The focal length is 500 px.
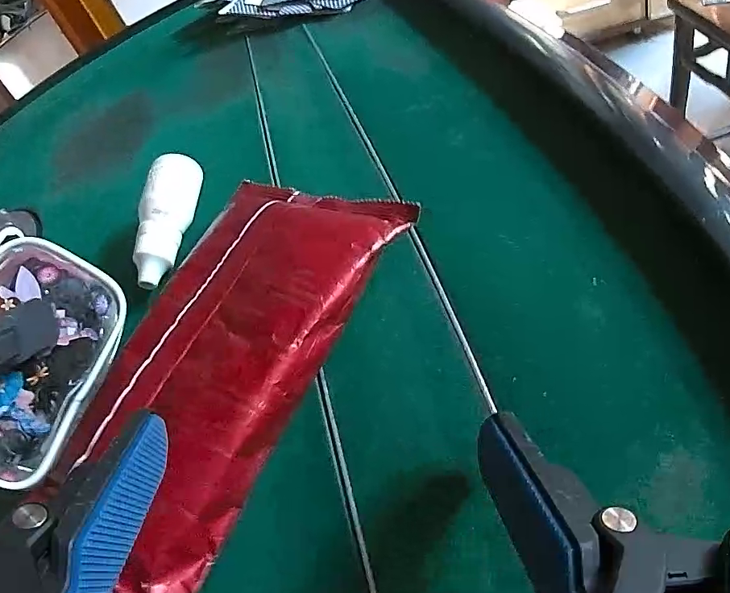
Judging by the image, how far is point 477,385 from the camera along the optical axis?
5.54 inches

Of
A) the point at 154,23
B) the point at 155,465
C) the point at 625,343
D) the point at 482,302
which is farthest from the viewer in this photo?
the point at 154,23

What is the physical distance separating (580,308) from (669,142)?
0.08 m

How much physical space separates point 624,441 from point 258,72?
11.91 inches

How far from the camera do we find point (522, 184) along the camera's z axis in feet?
0.59

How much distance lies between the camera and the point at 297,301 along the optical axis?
14.9 cm

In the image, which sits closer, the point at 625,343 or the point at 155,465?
the point at 155,465

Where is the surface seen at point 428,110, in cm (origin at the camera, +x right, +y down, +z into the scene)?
(3.1, -8.8, 22.4)

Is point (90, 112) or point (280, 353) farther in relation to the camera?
point (90, 112)

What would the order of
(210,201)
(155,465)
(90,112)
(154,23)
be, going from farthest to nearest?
(154,23), (90,112), (210,201), (155,465)

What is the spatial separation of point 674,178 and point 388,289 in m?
0.11

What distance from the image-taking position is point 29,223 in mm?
291

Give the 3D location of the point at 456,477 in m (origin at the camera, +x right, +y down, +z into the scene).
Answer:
(0.025, 0.049, 0.127)

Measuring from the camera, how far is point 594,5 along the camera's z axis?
1.22m

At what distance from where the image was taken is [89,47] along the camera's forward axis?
1.20 metres

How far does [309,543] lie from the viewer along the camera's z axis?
0.13 metres

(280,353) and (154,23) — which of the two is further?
(154,23)

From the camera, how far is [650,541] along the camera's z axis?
0.07 meters

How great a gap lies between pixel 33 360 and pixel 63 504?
4.34 inches

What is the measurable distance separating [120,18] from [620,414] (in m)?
1.64

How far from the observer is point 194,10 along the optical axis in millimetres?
467

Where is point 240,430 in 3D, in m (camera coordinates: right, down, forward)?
(-0.034, 0.037, 0.131)
